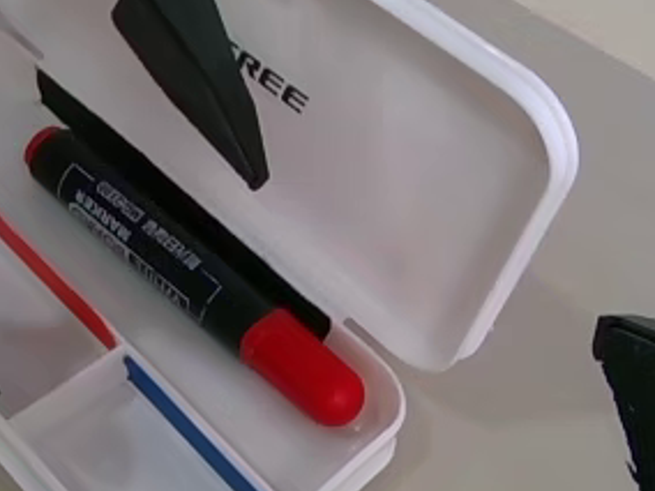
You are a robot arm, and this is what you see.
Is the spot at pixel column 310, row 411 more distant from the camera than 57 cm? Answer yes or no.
no
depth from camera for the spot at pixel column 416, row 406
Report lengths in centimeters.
25.0 cm
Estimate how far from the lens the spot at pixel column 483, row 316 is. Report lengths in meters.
0.220 m
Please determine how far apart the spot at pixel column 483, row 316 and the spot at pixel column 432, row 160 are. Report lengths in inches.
1.6 in
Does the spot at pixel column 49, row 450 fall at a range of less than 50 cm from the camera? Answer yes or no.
yes
